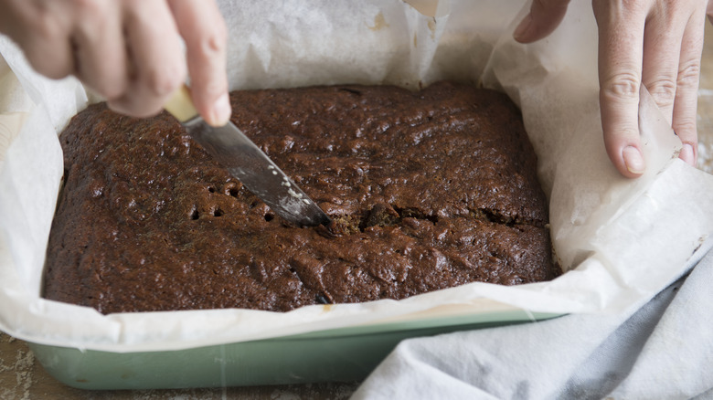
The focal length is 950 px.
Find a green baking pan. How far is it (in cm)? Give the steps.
Position in the image: (259, 357)
Endpoints: (54, 375), (551, 317)
Apparent size = √((551 - 54)² + (375 - 317)²) = 500 px
True size ≈ 22.4 cm
Distance from the camera = focal length × true size / apparent size = 950 × 22.4 / 500 = 42.6 cm
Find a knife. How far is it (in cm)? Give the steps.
Position in the image: (248, 163)
Endpoints: (171, 98), (328, 224)
Apparent size = √((328 - 171)² + (224 - 98)²) = 201 px
True size ≈ 9.2 cm
Distance from the camera = focal length × true size / apparent size = 950 × 9.2 / 201 = 43.5 cm
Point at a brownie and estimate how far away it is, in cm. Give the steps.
Position in the image: (346, 159)
Endpoints: (54, 225), (537, 184)
Apparent size = √((537 - 54)² + (225 - 184)²) = 485 px
True size ≈ 24.3 cm
Distance from the camera = focal length × true size / apparent size = 950 × 24.3 / 485 = 47.6 cm
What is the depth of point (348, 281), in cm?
44.7
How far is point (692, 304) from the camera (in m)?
0.459
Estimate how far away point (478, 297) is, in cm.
40.2
